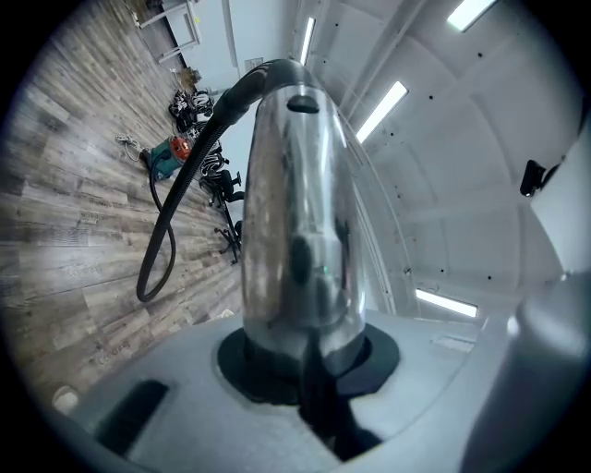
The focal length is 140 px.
Estimate the distance between the camera and point (355,127). Depth: 9.3 feet.
How much farther off is point (396,275) than the chrome wand at (300,231)? It's 10.1 feet deeper.
Which would the camera see as farther away: point (222,275) or point (183,223)? I think point (222,275).
Depth-wise, point (408,170) or point (398,208): which comes first? That's point (408,170).
How far apart, point to point, are point (310,188) and point (183,223)? About 5.8 feet.
Depth estimate for point (310,188), please. It's 0.2 feet away.
Let me check the distance from point (396,275) to the chrome wand at (300,231). ~13.5 feet
